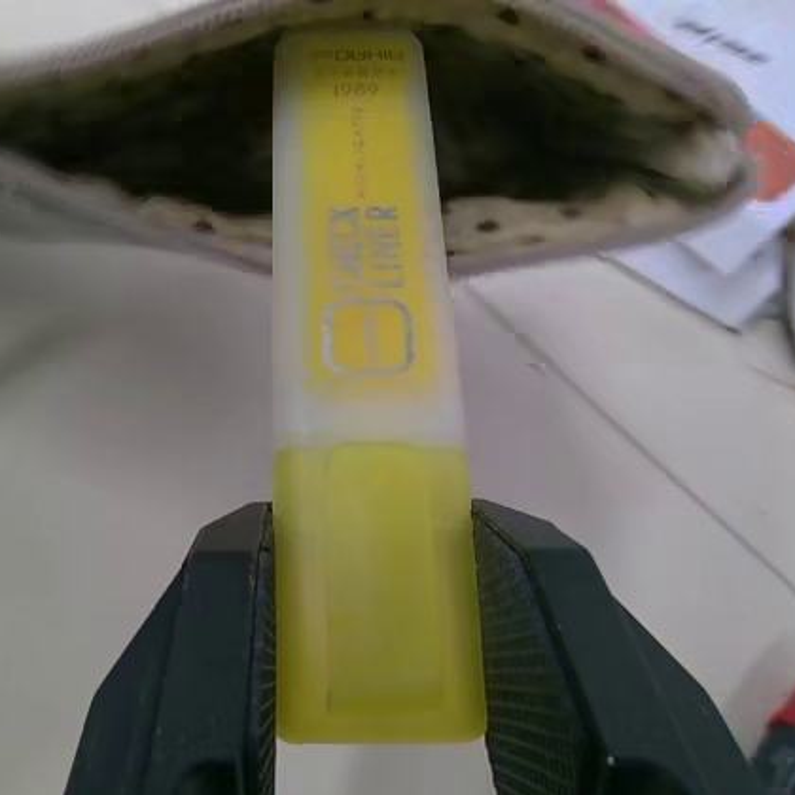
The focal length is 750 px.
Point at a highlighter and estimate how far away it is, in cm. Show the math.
Position in the image: (364, 407)
Edge pixels: (273, 387), (458, 383)
Size in the image = √((458 - 273)² + (387 - 383)²) = 185 px
Physical size ≈ 2.4 cm
Distance from the camera = focal length · physical size / size in the image = 750 · 2.4 / 185 = 9.7 cm
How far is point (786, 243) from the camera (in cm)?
32.8
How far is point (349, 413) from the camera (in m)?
0.095
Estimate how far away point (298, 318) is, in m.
0.101
